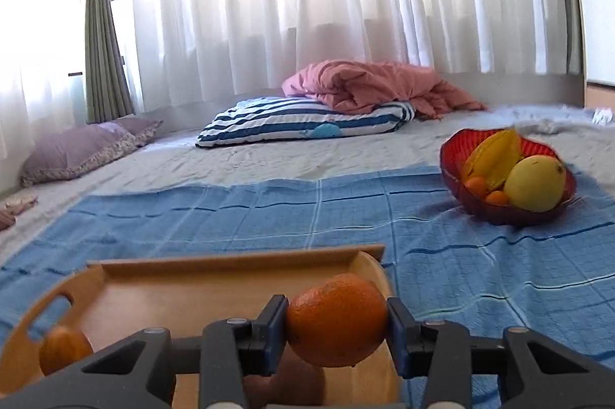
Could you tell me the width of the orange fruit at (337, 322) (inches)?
The width across the orange fruit at (337, 322) works out to 1.3 in.

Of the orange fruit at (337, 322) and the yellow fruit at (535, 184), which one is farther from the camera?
As for the yellow fruit at (535, 184) and the orange fruit at (337, 322), the farther away is the yellow fruit.

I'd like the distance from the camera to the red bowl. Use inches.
Relative to the camera, the red bowl sits at a depth of 22.8 in.

